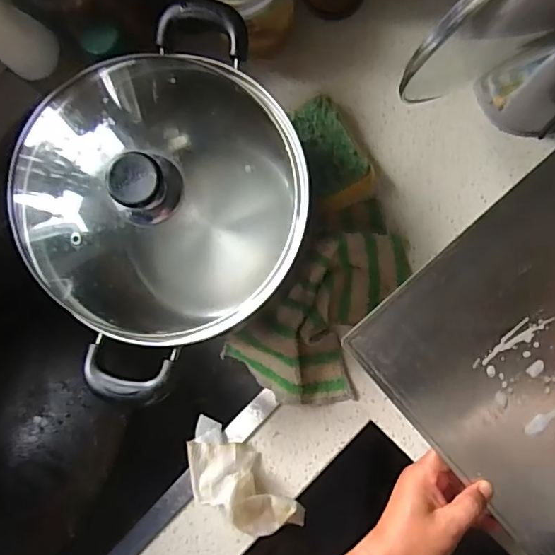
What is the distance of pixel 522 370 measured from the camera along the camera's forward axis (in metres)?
0.421

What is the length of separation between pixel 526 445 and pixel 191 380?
1.556 feet

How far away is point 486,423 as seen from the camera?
1.388 ft

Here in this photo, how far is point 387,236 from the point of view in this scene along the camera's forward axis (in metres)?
0.510

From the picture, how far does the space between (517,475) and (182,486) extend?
356 mm

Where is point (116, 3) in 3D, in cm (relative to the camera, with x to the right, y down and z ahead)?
(-14.9, -25.9, 51.2)

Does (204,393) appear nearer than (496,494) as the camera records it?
No

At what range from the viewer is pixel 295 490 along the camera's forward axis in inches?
20.60

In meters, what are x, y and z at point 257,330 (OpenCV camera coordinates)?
(-0.018, 0.056, 0.521)

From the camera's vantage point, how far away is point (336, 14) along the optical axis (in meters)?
0.568

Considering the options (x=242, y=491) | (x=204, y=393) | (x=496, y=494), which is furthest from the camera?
(x=204, y=393)

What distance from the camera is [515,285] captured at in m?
0.423

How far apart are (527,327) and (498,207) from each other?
0.113 meters

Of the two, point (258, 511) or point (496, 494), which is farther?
point (258, 511)

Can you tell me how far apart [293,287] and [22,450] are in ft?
1.026

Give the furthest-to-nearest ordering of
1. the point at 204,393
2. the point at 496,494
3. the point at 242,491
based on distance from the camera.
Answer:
the point at 204,393 → the point at 242,491 → the point at 496,494

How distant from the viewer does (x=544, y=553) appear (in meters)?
0.406

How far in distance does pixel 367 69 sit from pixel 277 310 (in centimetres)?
28.5

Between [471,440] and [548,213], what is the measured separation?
0.719 ft

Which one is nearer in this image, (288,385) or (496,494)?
(496,494)

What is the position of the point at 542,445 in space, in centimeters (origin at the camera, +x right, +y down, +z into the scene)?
(24.2, 15.3, 41.4)

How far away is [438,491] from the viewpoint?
1.357 feet

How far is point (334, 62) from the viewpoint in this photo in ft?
1.860
